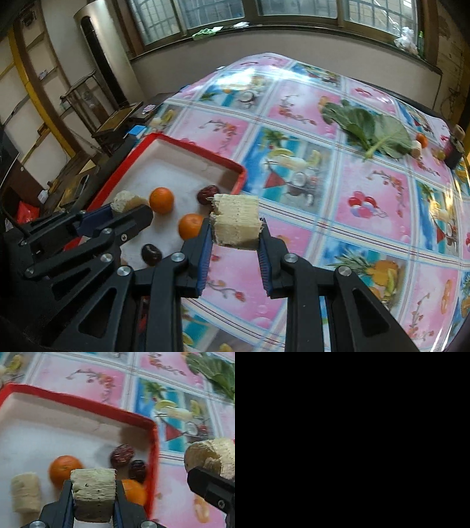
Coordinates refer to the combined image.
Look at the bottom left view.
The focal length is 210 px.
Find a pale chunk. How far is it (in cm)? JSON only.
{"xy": [94, 491], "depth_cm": 10.5}
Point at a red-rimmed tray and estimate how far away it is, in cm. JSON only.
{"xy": [61, 399], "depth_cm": 25.1}
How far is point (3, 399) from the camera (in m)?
0.25
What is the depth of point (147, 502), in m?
0.18
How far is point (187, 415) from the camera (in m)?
0.29
